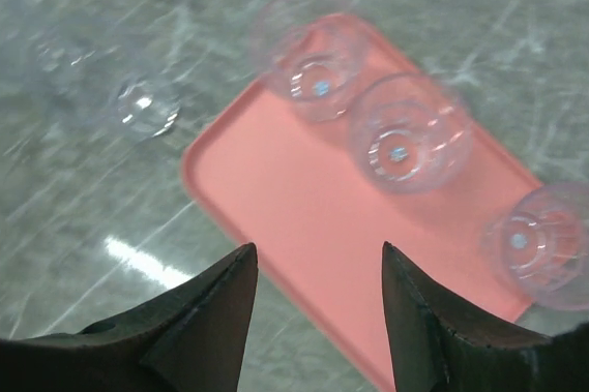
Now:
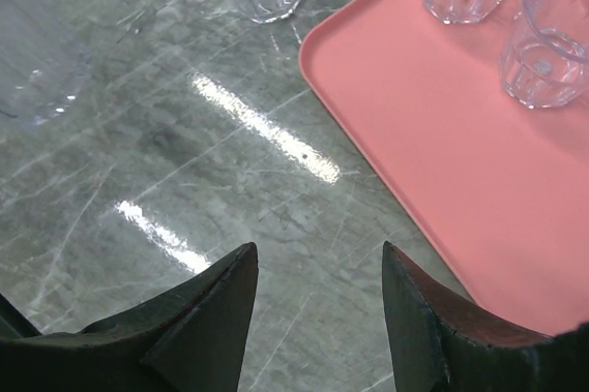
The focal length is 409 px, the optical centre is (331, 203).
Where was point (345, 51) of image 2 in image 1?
[224, 158]
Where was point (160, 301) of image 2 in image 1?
on the gripper
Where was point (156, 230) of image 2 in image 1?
hidden
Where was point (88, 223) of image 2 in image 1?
hidden
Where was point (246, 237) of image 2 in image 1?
hidden
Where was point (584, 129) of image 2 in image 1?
[440, 205]
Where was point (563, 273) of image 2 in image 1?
hidden
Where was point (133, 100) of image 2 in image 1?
[35, 229]
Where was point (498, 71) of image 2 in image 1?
[362, 160]
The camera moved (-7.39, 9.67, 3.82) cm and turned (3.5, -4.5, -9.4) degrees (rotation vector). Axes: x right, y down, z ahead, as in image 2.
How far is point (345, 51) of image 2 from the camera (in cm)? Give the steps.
Match in image 1: (224, 158)
Lens distortion: small
Without the rotation = (224, 158) rotated by (-3.5, 4.5, 9.4) degrees = (265, 170)
Parallax in y = 170 - 51 = 119 px
Pixels from centre = 170 - 203 = -33 px
Depth = (focal length * move down - pixels from centre * move ahead) / parallax = (409 * 9.67 - (-33) * 3.82) / 119 = (3955.03 - (-126.06)) / 119 = 4081.09 / 119 = 34.3 cm
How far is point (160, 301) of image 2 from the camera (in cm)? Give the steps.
Match in image 1: it moves with the camera, so can't triangulate
Estimated depth ≈ 9.2 cm
